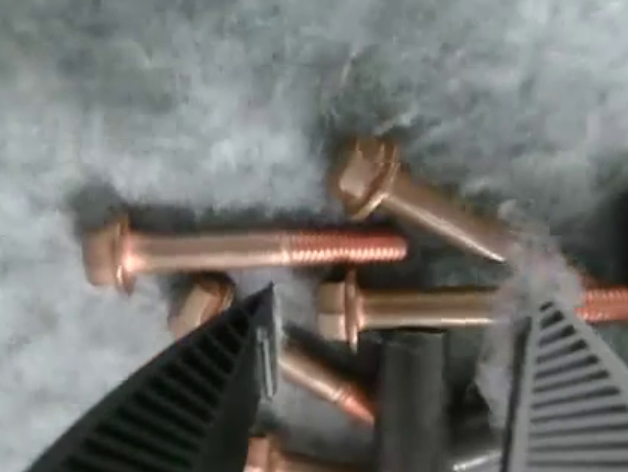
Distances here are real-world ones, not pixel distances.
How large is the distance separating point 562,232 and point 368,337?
5.3cm

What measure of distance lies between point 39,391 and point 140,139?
0.073 meters

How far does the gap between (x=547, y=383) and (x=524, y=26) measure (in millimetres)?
83

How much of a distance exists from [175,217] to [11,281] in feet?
0.143

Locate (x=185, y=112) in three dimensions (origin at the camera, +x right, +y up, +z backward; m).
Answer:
(-0.029, 0.028, -0.151)

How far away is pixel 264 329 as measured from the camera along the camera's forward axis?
12.6cm

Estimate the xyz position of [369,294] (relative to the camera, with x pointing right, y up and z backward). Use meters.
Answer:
(0.013, -0.014, -0.162)

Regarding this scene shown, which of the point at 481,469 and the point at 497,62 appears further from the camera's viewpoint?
the point at 481,469

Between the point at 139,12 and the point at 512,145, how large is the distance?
0.088 metres

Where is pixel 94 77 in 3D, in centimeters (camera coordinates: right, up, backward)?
(-4.8, 3.5, -14.7)

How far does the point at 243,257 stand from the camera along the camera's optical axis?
15.8 centimetres

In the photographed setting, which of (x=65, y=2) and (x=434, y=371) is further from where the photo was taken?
(x=434, y=371)

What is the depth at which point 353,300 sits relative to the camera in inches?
6.29

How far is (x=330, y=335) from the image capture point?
6.40 inches

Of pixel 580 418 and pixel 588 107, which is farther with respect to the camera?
pixel 588 107

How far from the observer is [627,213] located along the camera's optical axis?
15.5cm

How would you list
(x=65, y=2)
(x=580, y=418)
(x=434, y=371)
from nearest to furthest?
(x=580, y=418) < (x=65, y=2) < (x=434, y=371)

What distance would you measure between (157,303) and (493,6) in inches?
4.08

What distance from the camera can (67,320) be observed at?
0.168 m

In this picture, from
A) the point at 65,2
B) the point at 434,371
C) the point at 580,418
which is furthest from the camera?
the point at 434,371

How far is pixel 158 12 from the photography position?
14.2 cm

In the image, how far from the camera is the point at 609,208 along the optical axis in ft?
0.531

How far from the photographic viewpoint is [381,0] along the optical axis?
0.143 metres
